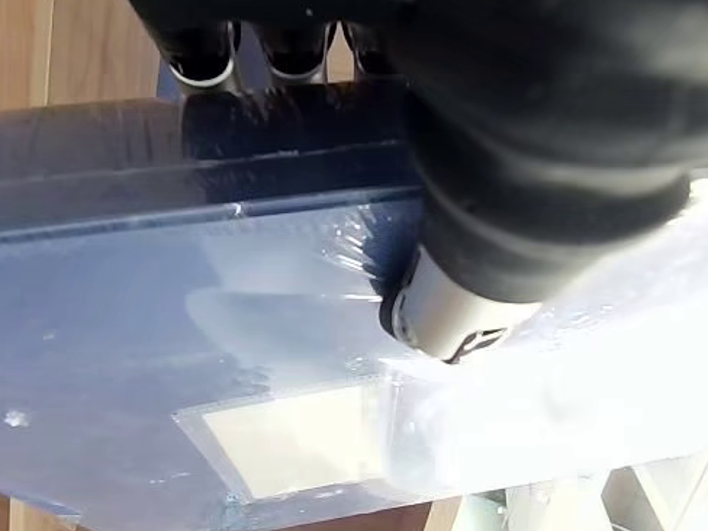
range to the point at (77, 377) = 0.116 meters.
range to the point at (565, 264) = 0.064 meters.
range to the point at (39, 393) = 0.119 meters.
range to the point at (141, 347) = 0.109 meters.
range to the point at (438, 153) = 0.062 meters.
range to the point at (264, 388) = 0.136 meters.
